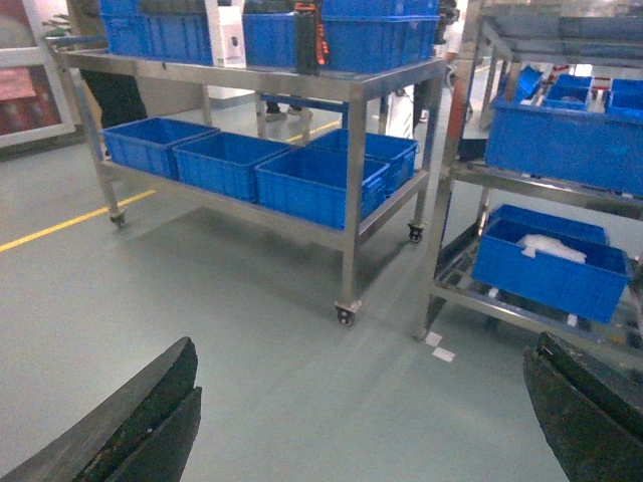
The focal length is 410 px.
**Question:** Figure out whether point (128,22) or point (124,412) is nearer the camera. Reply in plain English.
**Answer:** That would be point (124,412).

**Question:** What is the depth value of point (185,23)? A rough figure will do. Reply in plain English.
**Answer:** I'd say 152 cm.

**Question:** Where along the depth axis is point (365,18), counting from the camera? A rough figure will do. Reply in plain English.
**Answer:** About 129 cm from the camera.

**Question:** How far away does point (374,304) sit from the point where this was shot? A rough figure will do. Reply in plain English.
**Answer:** I'd estimate 170 cm.

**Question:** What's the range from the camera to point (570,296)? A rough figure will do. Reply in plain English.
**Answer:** Roughly 125 cm from the viewpoint.

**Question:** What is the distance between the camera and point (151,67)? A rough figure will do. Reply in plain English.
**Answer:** It's about 157 cm away.

